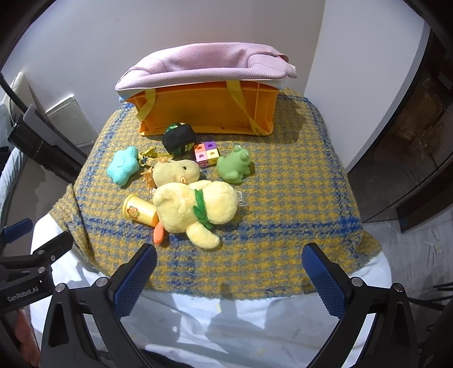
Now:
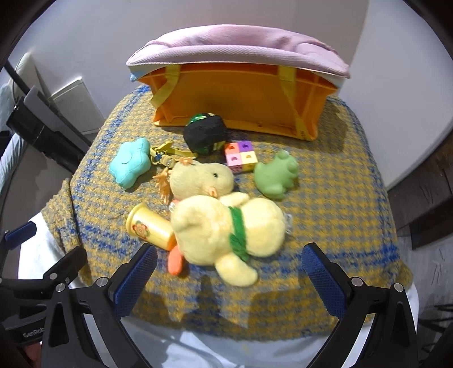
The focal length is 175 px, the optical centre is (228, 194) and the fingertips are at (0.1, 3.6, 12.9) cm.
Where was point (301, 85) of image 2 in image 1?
[247, 92]
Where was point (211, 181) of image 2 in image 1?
[181, 172]
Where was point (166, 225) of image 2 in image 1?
[151, 207]
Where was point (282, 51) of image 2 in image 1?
[230, 68]
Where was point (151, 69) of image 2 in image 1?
[134, 92]
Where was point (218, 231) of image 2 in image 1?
[184, 204]
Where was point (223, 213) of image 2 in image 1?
[188, 192]
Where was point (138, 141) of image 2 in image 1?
[128, 148]
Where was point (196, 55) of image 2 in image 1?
[165, 80]
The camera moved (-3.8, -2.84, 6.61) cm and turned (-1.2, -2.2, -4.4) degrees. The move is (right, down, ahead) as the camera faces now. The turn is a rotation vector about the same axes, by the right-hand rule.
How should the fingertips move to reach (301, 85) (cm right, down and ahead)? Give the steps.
Same point in image 1: (247, 92)
Lens distortion: too large to triangulate
Depth by eye ≈ 17.2 cm
Right of the camera ≈ 9.1 cm
Down from the camera ≈ -13.5 cm
Offset = (right, down, depth) − fingertips = (9.1, -13.5, 17.2) − (0.1, 3.6, 12.9) = (9.0, -17.1, 4.3) cm
If I closed now, would that point be between the fingertips? no
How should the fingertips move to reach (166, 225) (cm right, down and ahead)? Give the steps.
Same point in image 1: (151, 207)
Lens distortion: too large to triangulate
Depth by eye ≈ 17.7 cm
Right of the camera ≈ -6.6 cm
Down from the camera ≈ 3.3 cm
Offset = (right, down, depth) − fingertips = (-6.6, 3.3, 17.7) − (0.1, 3.6, 12.9) = (-6.7, -0.3, 4.8) cm
If I closed now, would that point be between the fingertips? no
